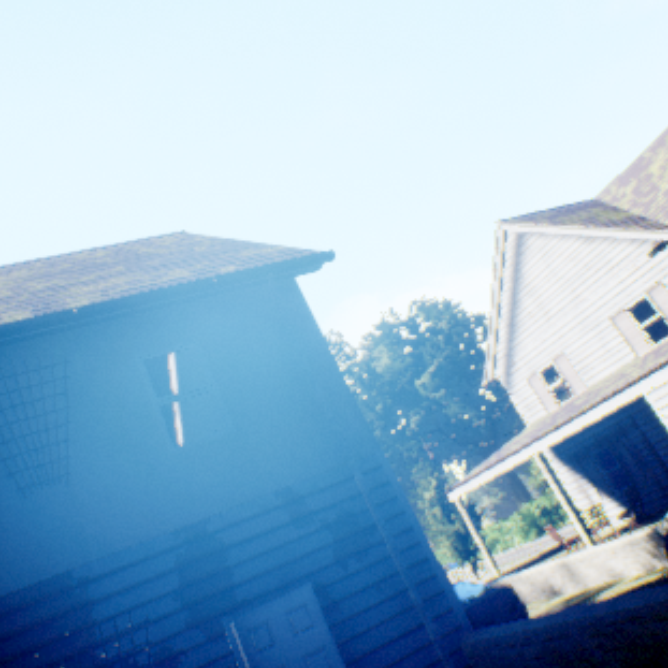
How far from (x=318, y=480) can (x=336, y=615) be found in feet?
5.87

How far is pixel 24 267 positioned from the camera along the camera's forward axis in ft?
49.0

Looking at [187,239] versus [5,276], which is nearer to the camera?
[5,276]

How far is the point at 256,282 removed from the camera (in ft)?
37.5

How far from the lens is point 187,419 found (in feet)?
61.1

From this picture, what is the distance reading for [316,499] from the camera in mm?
10187

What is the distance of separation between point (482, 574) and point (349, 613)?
50.4 meters

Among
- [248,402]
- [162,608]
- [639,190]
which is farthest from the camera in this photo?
[639,190]

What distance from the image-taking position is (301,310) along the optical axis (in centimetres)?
1164

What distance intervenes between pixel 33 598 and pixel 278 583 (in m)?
3.11

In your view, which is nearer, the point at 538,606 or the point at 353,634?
the point at 353,634

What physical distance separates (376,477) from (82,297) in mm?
5358

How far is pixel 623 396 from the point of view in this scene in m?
19.2

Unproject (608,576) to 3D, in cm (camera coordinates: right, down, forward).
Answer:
(685, 610, 1927)

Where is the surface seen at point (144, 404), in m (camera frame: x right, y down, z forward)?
(-2.80, 1.01, 9.87)

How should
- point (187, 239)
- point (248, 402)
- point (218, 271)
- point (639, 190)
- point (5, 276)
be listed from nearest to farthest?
point (248, 402) < point (218, 271) < point (5, 276) < point (187, 239) < point (639, 190)

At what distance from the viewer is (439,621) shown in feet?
32.9

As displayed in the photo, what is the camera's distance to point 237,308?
11200 millimetres

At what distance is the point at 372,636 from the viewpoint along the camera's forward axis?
960 centimetres

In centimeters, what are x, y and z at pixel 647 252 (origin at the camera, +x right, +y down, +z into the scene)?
(979, -272, 2316)

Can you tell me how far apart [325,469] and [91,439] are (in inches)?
135

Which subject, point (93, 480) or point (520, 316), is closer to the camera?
point (93, 480)

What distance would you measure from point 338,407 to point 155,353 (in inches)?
117
